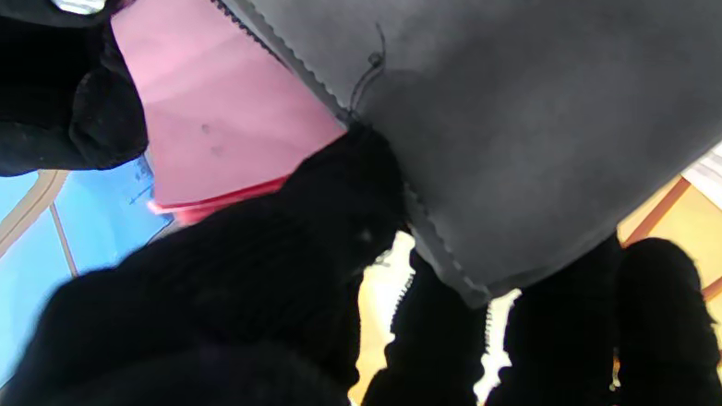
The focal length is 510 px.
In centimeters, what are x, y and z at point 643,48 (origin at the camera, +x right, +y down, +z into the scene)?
(5.8, -3.2, 10.4)

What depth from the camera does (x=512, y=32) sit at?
0.361ft

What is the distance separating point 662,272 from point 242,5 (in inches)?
4.66

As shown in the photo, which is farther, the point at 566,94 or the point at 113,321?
the point at 566,94

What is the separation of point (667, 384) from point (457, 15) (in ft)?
0.298

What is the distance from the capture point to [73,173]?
0.820 meters

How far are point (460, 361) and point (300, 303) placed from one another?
0.064 meters

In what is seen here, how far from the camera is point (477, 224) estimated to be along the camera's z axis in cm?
11.7

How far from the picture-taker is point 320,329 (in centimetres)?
7.4

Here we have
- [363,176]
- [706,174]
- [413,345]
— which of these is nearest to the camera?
[363,176]

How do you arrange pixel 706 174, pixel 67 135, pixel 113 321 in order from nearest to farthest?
pixel 113 321 → pixel 67 135 → pixel 706 174

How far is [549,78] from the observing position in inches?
4.30

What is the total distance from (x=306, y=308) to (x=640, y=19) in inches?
3.49

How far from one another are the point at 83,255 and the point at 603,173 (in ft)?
2.620

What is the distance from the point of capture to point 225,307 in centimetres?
6.4

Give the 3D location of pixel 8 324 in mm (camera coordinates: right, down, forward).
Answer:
(-550, 190, 788)

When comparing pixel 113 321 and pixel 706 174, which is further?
pixel 706 174

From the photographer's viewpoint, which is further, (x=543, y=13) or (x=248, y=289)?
(x=543, y=13)

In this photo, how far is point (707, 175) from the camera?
43.7cm

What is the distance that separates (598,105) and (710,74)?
0.072ft

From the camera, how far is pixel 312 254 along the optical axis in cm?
7.6

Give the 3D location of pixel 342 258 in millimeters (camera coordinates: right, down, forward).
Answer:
(-3, 9, 80)

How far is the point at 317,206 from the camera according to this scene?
83mm
